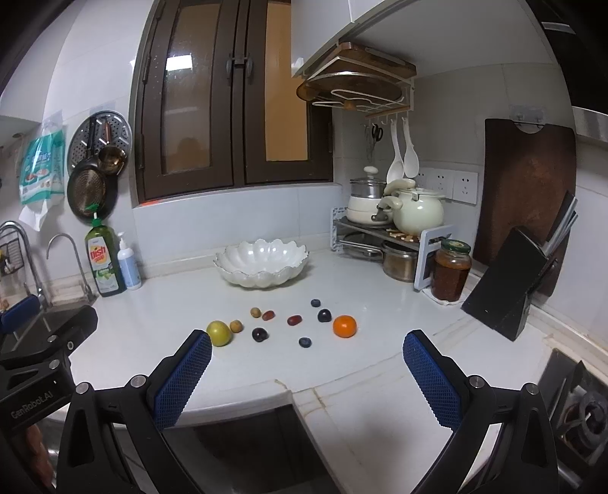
**Question:** What's the 3D distance the white countertop at (372,327) to the white pump bottle at (128,267)? (in m) Answer in JSON.
**Answer:** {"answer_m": 0.717}

**Question:** i need the depth for the white countertop at (372,327)
(in m) Answer in JSON.
**Answer:** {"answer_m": 0.463}

**Question:** Need depth of the red grape at (268,314) from the camera. (in m) Answer in JSON.
**Answer:** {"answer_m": 0.498}

**Question:** How far off is the white pump bottle at (128,267) from whoever took this picture? (in m) Answer in JSON.
**Answer:** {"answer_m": 0.579}

**Question:** depth of point (344,449)
(in m) Answer in JSON.
**Answer:** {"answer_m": 0.222}

